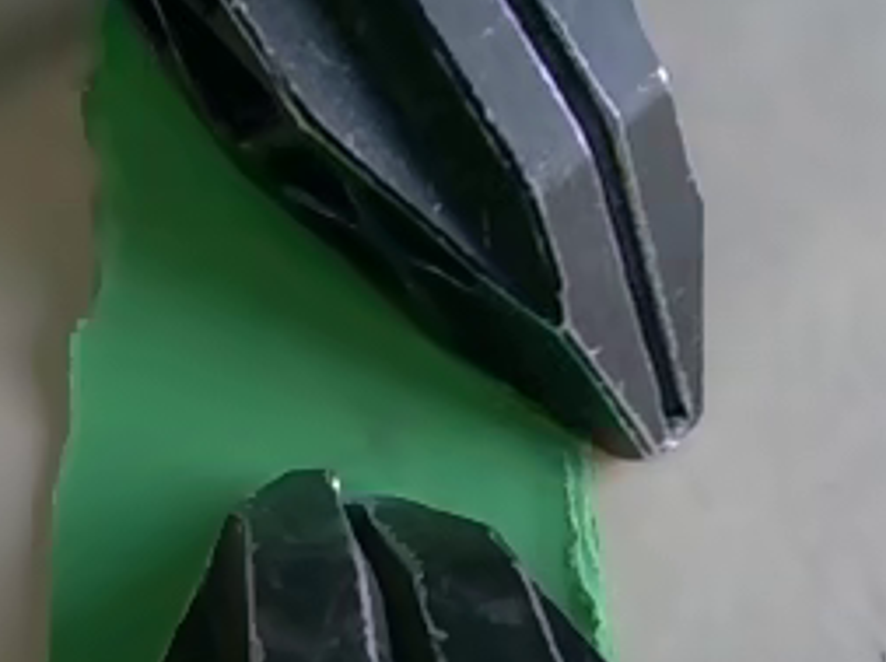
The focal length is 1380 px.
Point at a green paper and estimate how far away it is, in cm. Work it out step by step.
Pixel: (236, 362)
Edge pixels: (72, 428), (583, 453)
Apparent size = sqrt((583 - 72)**2 + (453 - 428)**2) = 512 px
True size ~ 4.1 cm
Depth = focal length * true size / apparent size = 1380 * 4.1 / 512 = 11.1 cm
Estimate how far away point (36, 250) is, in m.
0.12
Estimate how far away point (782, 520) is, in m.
0.11
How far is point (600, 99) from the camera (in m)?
0.10
